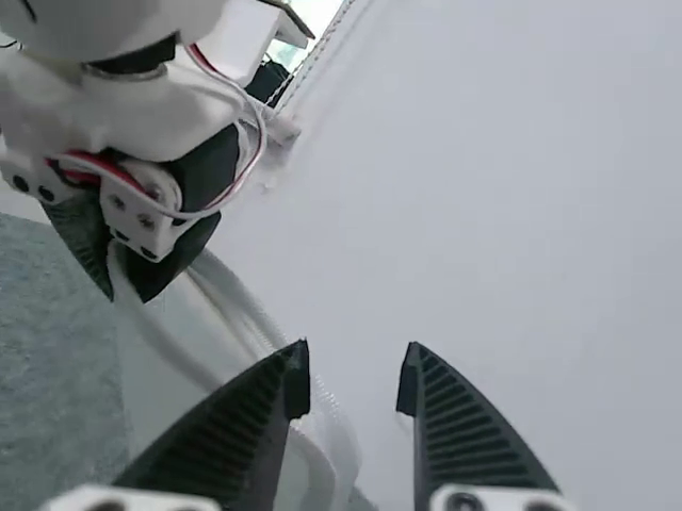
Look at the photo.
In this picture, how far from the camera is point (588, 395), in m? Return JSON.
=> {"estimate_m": 0.384}
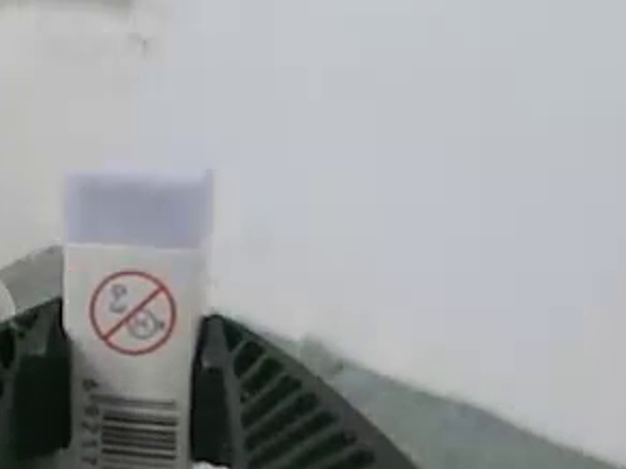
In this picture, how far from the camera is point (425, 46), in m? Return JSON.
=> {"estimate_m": 0.484}
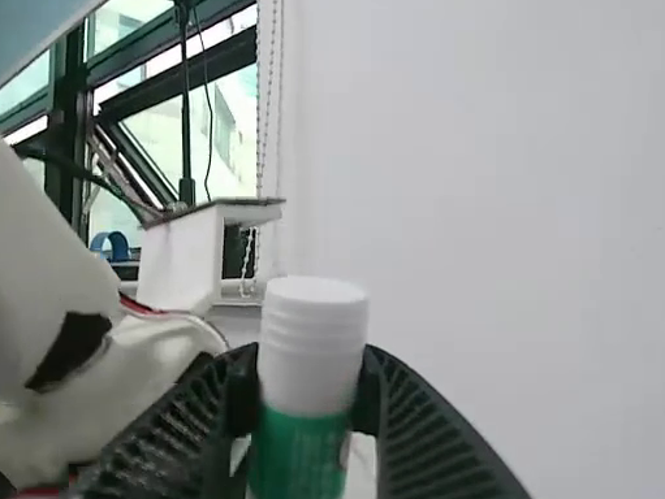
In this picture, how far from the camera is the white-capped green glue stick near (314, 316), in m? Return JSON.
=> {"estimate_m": 0.109}
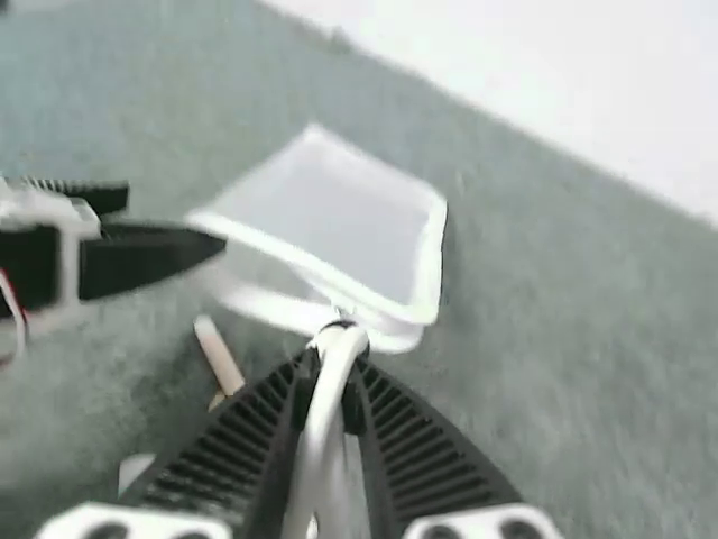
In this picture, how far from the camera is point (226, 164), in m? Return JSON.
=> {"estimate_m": 0.454}
